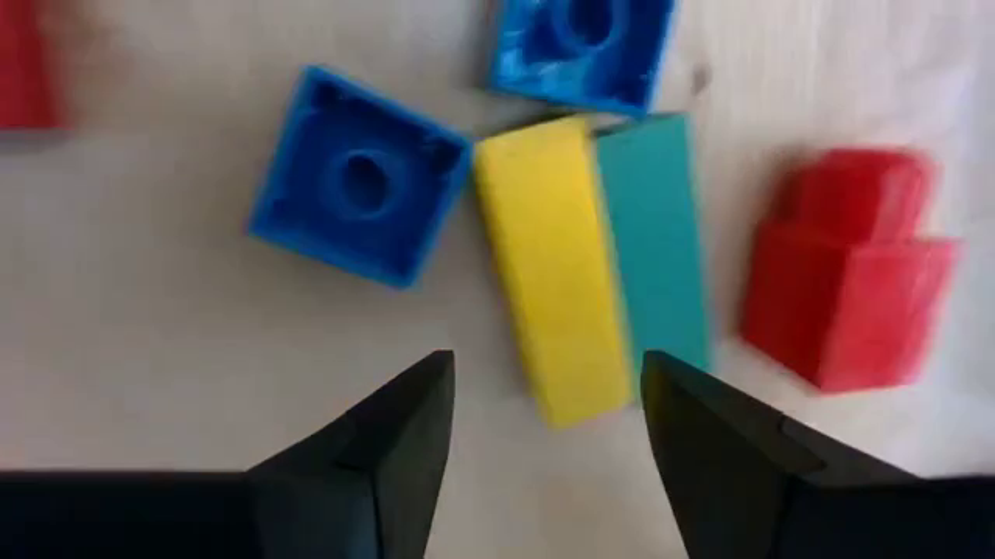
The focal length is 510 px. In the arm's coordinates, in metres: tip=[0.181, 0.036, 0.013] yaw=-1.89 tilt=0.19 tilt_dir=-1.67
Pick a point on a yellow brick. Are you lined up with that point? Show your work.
Yellow brick: pixel (555, 266)
Where the gripper would land: (536, 346)
Gap right in the picture ~ 0.004 m
Gap up in the picture ~ 0.019 m
Picture right, in the arm's axes = (cos(yaw), sin(yaw)) = (cos(-1.89), sin(-1.89)) = (-0.314, -0.949)
Picture up, in the arm's axes = (-sin(yaw), cos(yaw)) = (0.949, -0.314)
Move = gap right * picture right + gap up * picture up = 0.004 * (-0.314, -0.949) + 0.019 * (0.949, -0.314) = (0.017, -0.010) m
Goal = tip + move = (0.181, 0.036) + (0.017, -0.010) = (0.198, 0.026) m
Length of the move = sqrt(0.017**2 + (-0.010)**2) = 0.01972 m
Lined up (within 0.02 m)? 0.01972 < 0.02, so yes
